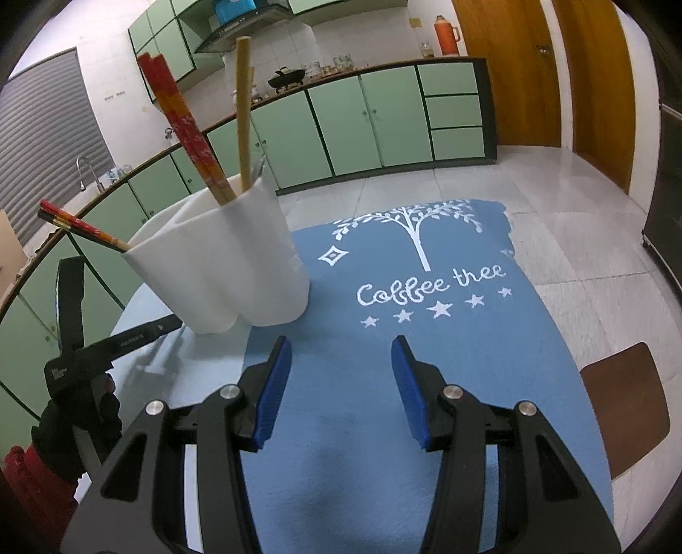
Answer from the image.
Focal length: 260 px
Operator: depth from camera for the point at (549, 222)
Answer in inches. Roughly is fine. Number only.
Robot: 37
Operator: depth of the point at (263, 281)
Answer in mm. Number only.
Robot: 195
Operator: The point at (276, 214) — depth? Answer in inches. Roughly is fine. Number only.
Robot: 8
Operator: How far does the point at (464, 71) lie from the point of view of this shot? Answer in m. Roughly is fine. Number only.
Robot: 1.10
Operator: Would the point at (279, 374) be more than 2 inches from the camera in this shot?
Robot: Yes.
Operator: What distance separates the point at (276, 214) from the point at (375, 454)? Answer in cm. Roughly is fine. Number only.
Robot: 18
